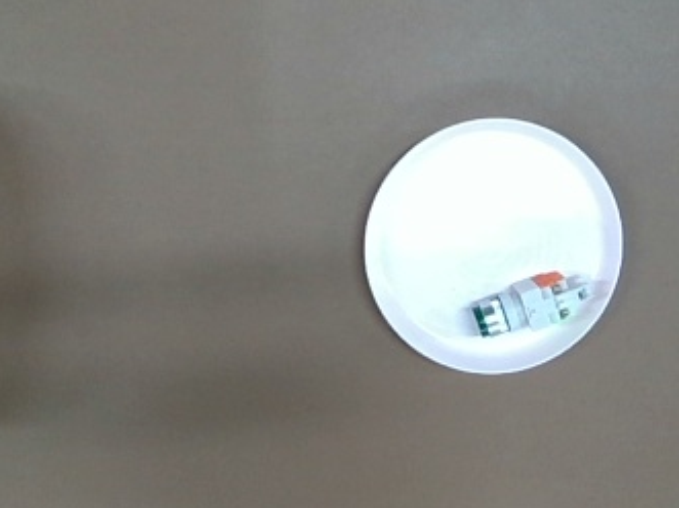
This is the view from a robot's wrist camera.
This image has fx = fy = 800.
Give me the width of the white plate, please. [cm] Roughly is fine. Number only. 18
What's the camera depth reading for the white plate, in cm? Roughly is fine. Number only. 58
